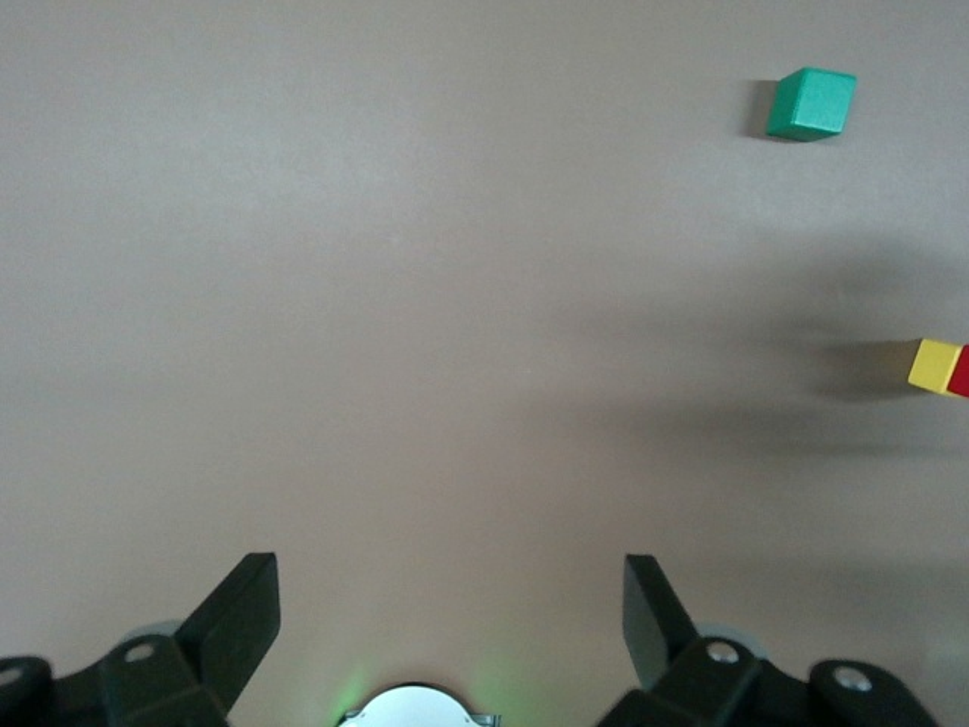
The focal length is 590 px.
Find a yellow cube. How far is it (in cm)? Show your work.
Pixel: (936, 356)
Edge pixels: (929, 389), (940, 341)
Span in pixels = √((940 − 929)² + (389 − 341)²) = 49 px
Real span ≈ 5.2 cm
Depth = focal length × real span ÷ span in pixels = 590 × 5.2 ÷ 49 = 62.6 cm
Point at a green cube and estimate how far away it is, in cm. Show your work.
Pixel: (812, 102)
Edge pixels: (776, 98), (847, 112)
Span in pixels = √((847 − 776)² + (112 − 98)²) = 72 px
Real span ≈ 6.2 cm
Depth = focal length × real span ÷ span in pixels = 590 × 6.2 ÷ 72 = 50.8 cm
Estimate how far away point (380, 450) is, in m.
0.643
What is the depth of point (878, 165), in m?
0.577
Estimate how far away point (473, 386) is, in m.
0.627
